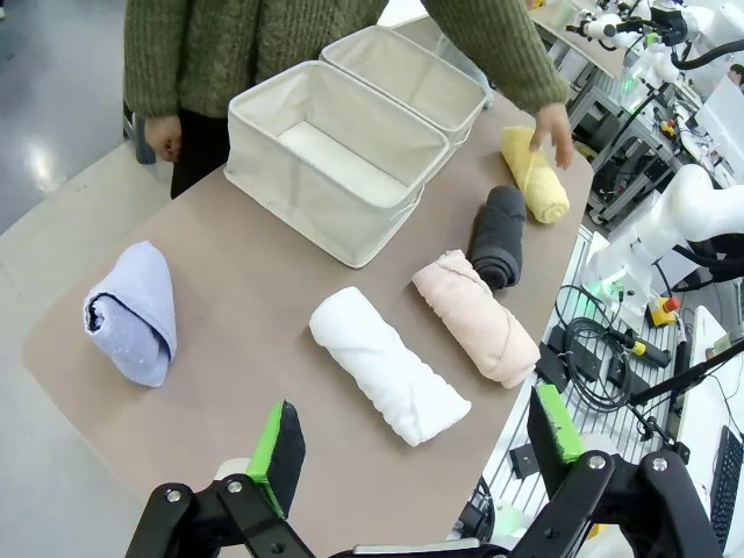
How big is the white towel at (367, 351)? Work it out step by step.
Actual span ≈ 20.6 cm
Edge pixels: (321, 305), (444, 428)
Span in pixels = √((444 − 321)² + (428 − 305)²) = 174 px
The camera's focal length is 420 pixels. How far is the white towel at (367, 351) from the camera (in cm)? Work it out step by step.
Depth = focal length × actual span ÷ span in pixels = 420 × 20.6 ÷ 174 = 49.7 cm
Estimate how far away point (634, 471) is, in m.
0.087
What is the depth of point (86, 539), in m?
0.902
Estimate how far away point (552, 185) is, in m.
0.764
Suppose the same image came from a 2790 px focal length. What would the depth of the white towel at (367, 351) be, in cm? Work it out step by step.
Depth = focal length × actual span ÷ span in pixels = 2790 × 20.6 ÷ 174 = 330.3 cm
